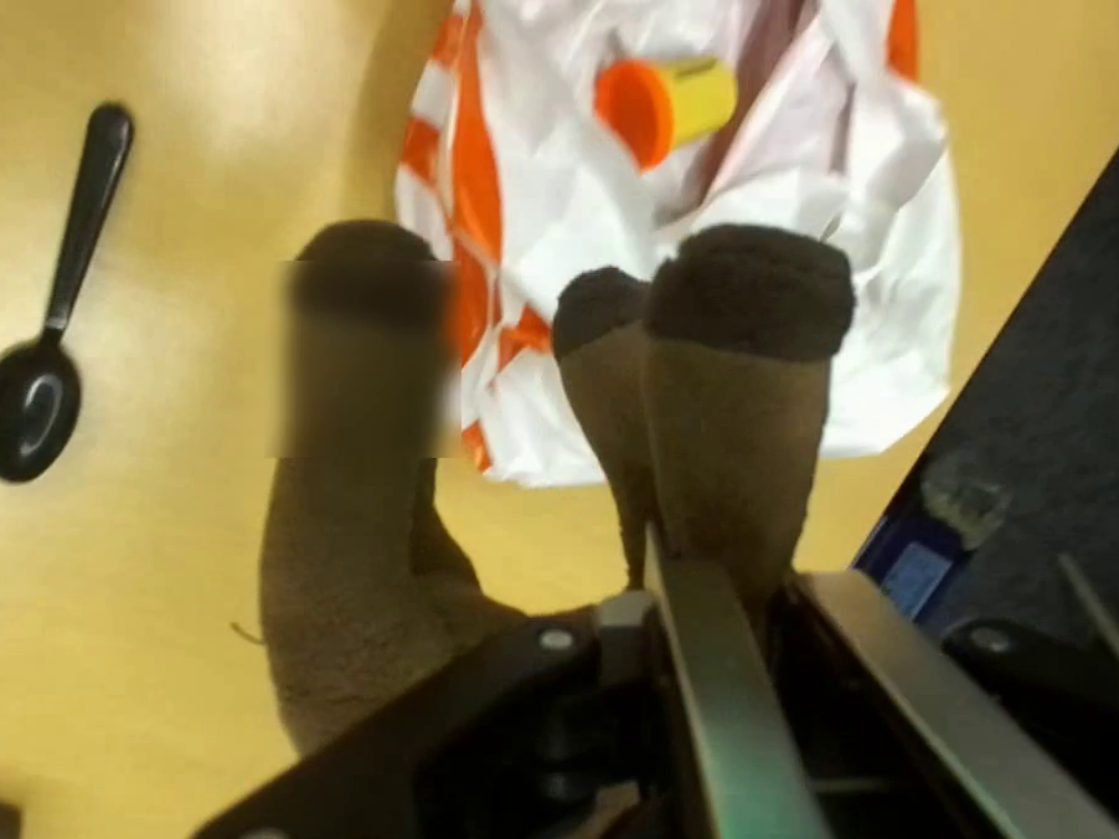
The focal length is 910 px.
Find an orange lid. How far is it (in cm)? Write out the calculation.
Position in the image: (633, 94)
Edge pixels: (608, 69), (671, 147)
Size in the image = sqrt((671 - 608)^2 + (147 - 69)^2) = 100 px
Real size: about 4.8 cm
Distance = focal length * real size / size in the image = 910 * 4.8 / 100 = 43.7 cm
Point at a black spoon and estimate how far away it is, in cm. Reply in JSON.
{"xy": [31, 389], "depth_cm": 37.1}
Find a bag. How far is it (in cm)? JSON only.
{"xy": [534, 206], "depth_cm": 35.0}
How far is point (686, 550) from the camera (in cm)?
14.3
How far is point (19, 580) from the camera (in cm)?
40.8
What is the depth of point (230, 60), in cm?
37.2
